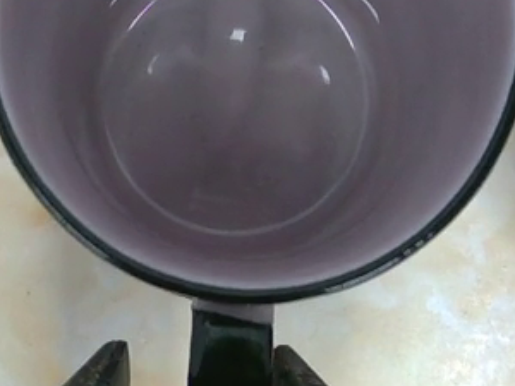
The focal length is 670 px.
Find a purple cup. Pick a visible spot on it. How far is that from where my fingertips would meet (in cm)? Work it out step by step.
Where the fingertips would meet: at (198, 363), depth ~ 14.9 cm
Purple cup: at (256, 69), depth ~ 17.9 cm
Ahead = object depth - fingertip depth = 17.9 - 14.9 = 3.0 cm
Right of the fingertips ~ 1.6 cm
Down from the fingertips ~ -7.5 cm
Distance = sqrt(ahead**2 + right**2 + down**2) = sqrt(3.0**2 + 1.6**2 + (-7.5)**2) = 8.2 cm
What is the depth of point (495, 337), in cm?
20.4
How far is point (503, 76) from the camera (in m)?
0.107
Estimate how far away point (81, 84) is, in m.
0.153
